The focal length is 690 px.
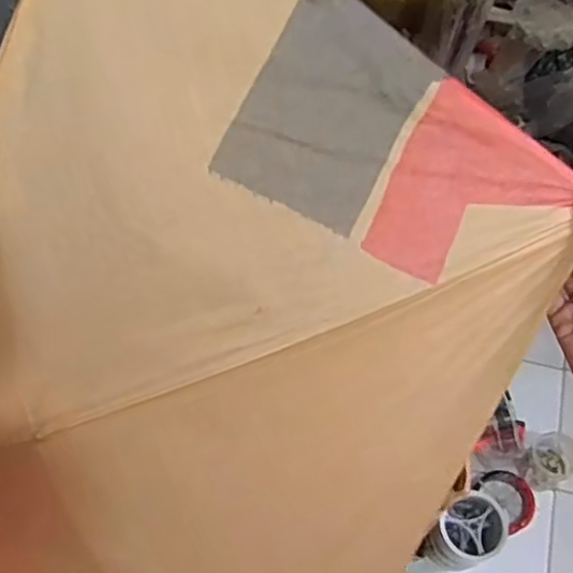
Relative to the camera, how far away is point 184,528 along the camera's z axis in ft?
1.149

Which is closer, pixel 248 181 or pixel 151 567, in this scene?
pixel 248 181

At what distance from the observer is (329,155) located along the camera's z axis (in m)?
0.333

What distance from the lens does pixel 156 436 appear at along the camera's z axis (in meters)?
0.326

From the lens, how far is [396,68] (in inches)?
13.28

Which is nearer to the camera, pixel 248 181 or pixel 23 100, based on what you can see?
pixel 23 100

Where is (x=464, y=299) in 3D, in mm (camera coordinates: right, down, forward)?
(99, 7, 381)

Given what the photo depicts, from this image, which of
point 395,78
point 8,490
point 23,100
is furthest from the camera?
point 395,78

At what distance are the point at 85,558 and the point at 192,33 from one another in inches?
9.60

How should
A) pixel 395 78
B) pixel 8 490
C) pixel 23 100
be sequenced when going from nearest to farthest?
pixel 23 100
pixel 8 490
pixel 395 78

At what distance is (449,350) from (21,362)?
22.1 centimetres

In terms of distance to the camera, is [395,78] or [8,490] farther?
[395,78]

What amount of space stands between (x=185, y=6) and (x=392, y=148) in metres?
0.124

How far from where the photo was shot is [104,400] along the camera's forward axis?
309 mm

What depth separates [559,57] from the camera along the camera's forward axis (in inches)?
68.45

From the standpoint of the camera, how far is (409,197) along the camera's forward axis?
0.359 meters

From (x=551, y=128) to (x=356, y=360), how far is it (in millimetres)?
1570

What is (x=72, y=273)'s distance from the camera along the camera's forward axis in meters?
0.289

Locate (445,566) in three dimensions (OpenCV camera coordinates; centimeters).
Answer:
(34.2, 59.6, 148.1)

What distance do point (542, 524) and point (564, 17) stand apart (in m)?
1.105

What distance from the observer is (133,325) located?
0.305 meters

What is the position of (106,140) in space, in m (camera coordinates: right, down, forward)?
(-0.073, -0.060, 0.283)

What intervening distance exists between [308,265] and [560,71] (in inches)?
65.44
